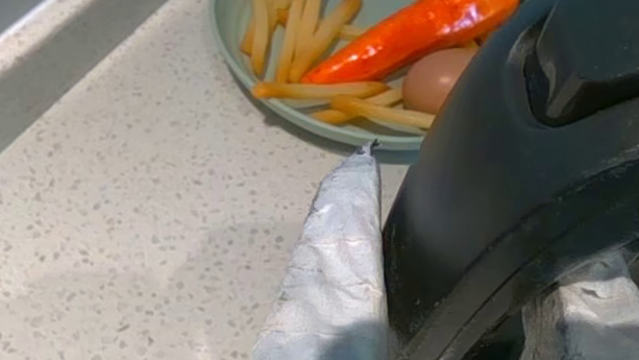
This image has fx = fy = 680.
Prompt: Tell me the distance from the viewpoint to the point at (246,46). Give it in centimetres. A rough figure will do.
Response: 41

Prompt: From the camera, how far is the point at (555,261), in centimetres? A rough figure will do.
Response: 9

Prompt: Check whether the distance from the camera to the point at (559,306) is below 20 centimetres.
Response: Yes

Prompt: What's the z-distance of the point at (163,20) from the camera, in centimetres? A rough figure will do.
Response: 43

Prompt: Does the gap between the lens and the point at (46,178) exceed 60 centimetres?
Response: No

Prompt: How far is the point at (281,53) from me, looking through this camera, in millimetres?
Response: 403

